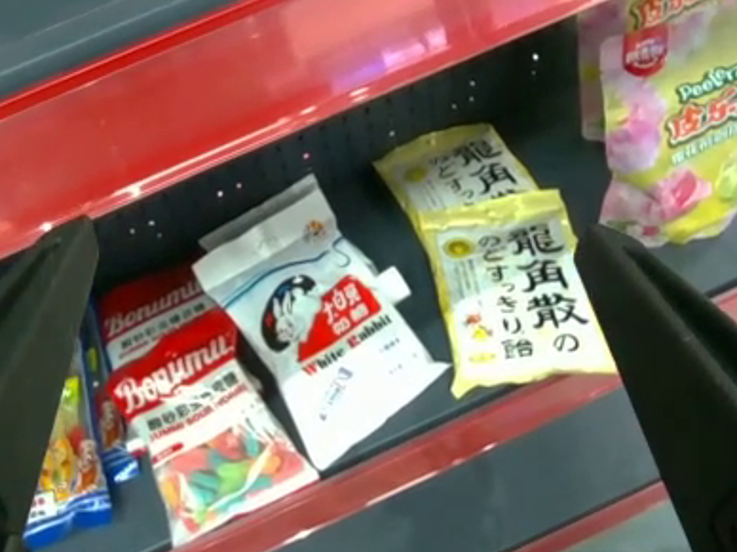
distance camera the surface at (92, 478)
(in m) Approximately 0.483 m.
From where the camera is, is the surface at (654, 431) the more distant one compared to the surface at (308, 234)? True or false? False.
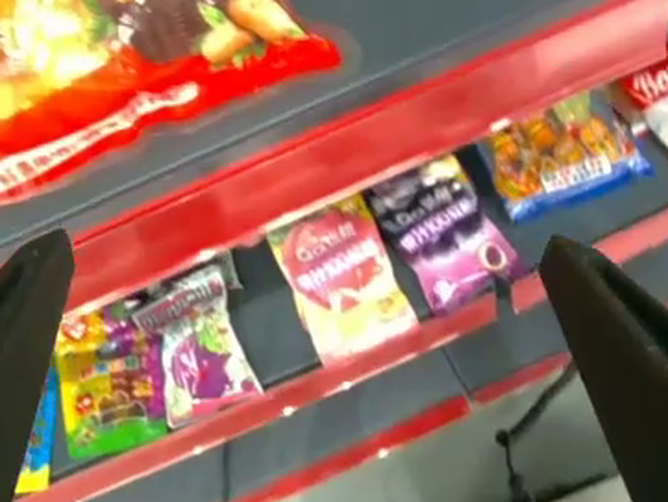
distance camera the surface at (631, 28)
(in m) Approximately 0.296 m.
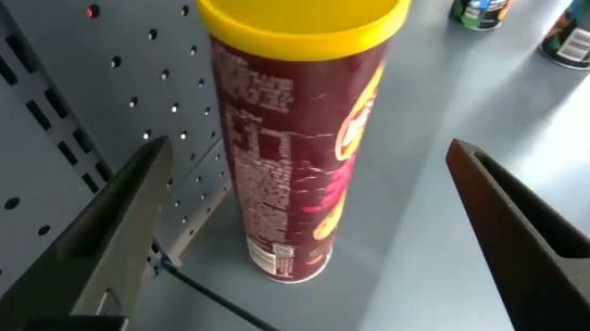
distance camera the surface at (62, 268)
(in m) Approximately 0.073 m.
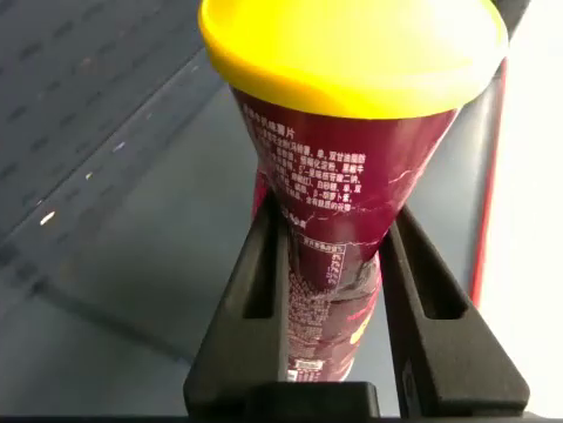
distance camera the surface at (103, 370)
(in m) Approximately 0.254 m.
